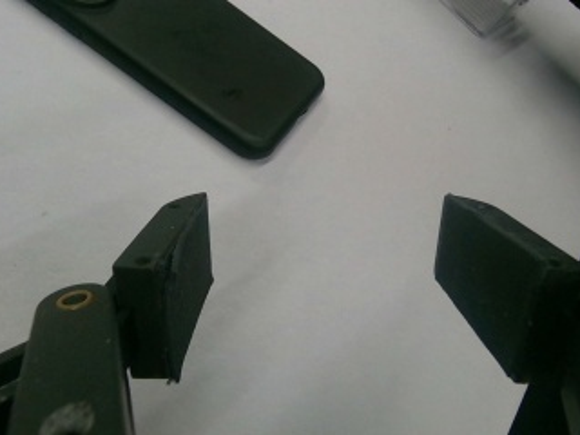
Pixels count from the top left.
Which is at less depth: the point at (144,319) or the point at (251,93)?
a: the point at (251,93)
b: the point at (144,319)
b

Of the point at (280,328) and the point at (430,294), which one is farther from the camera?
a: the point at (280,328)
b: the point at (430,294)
b

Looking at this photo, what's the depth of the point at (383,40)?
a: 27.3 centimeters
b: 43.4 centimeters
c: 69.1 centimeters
a

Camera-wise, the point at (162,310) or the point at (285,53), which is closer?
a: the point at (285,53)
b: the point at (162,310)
b

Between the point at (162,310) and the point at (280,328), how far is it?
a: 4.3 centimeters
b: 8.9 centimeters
b

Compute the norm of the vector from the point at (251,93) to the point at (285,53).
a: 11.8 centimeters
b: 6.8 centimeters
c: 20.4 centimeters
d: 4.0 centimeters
d

